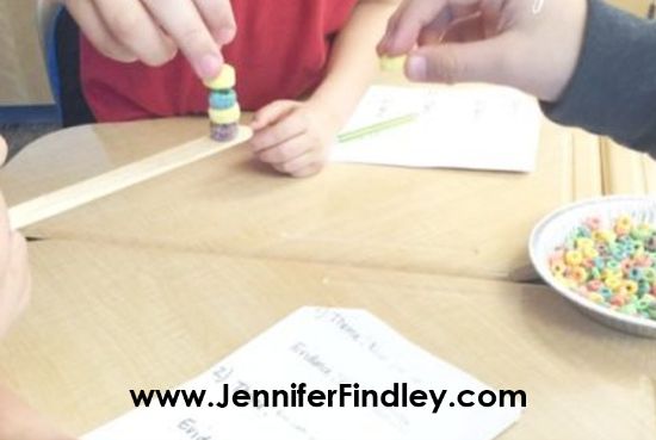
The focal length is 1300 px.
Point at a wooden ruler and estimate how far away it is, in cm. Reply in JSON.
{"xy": [117, 179], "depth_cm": 124.5}
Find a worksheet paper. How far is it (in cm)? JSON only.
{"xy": [446, 128], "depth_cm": 135.6}
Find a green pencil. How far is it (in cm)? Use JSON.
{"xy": [377, 128], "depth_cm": 136.9}
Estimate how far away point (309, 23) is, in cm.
148.0
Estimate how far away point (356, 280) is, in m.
1.129
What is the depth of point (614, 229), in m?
1.166
